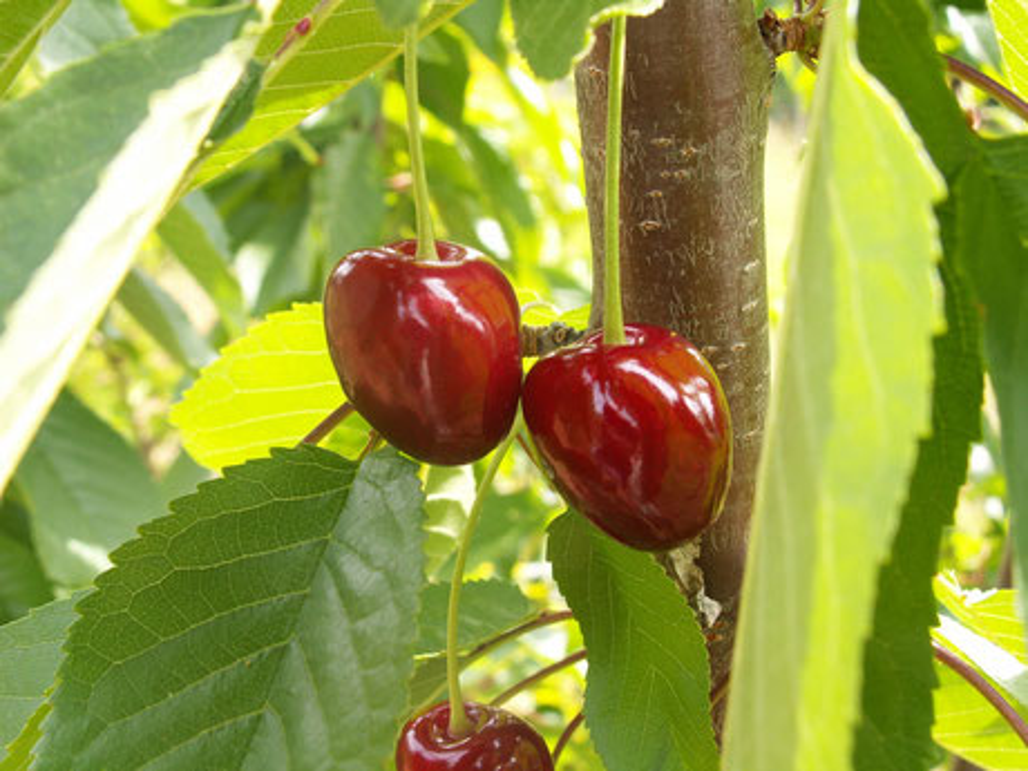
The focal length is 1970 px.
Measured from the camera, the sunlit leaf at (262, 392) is 292 millimetres away.
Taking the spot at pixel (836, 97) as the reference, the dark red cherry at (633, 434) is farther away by 53 millimetres.
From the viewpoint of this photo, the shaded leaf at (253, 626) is 237 millimetres away.
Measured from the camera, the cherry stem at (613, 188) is 228 millimetres away.
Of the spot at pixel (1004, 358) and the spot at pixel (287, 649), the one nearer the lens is the spot at pixel (1004, 358).
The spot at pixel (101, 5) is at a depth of 423 millimetres.
